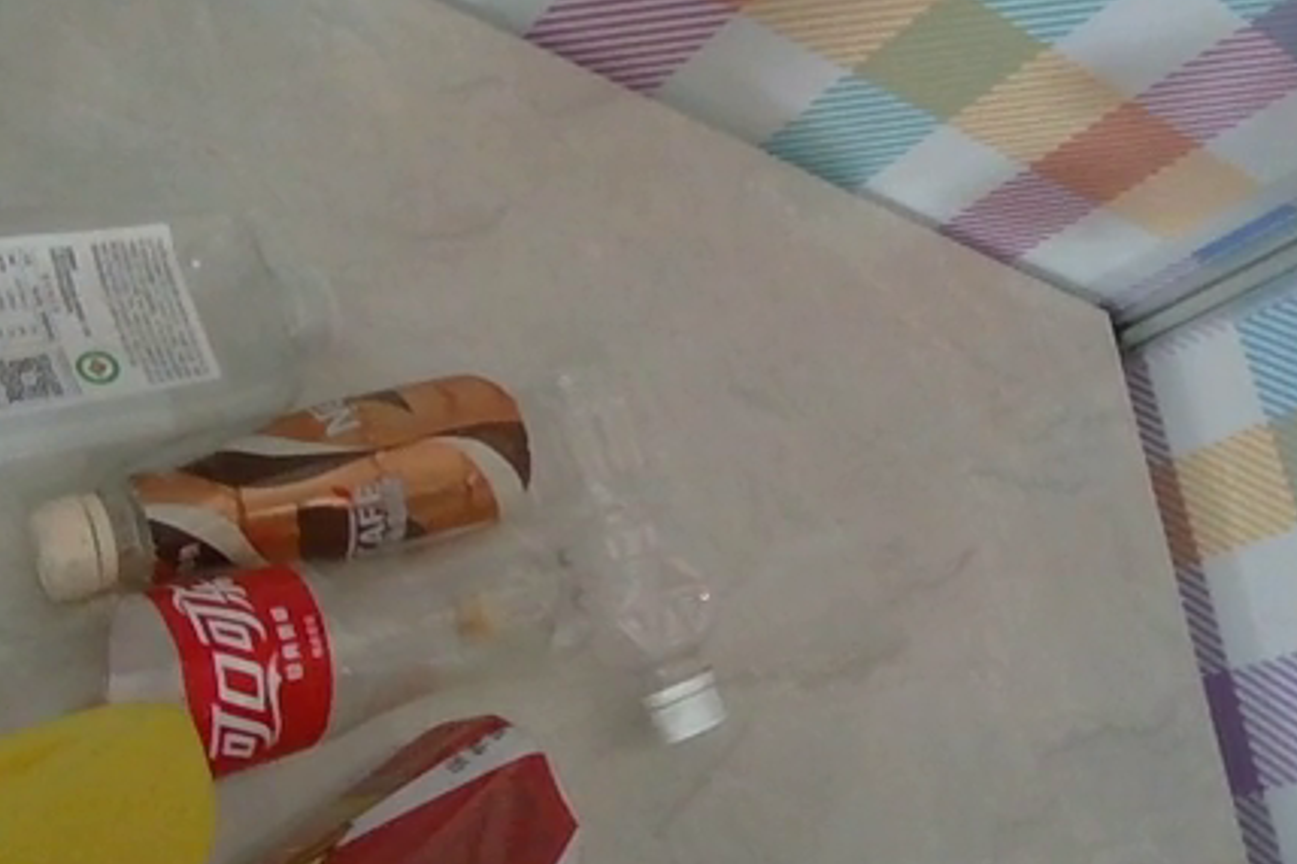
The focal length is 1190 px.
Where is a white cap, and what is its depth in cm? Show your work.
Pixel: (71, 529)
Edges: (66, 498), (83, 597)
Apparent size = √((83 − 66)² + (597 − 498)²) = 100 px
Actual size ≈ 3.2 cm
Depth = focal length × actual size ÷ apparent size = 1190 × 3.2 ÷ 100 = 38.1 cm
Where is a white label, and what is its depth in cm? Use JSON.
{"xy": [37, 322], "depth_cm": 37.1}
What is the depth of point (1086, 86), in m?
0.765
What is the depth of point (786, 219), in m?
0.751
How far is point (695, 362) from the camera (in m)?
0.640
